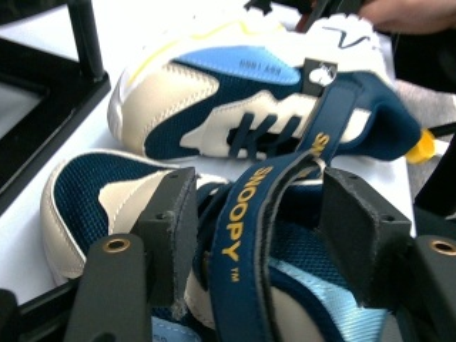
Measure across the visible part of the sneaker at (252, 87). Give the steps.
Actual size ≈ 17.5 cm
Opposite edges: (116, 87), (391, 87)
Size in pixels = 391 - 116 = 275 px
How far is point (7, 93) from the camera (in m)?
0.24
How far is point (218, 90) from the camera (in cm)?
16.8
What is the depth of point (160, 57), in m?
0.16
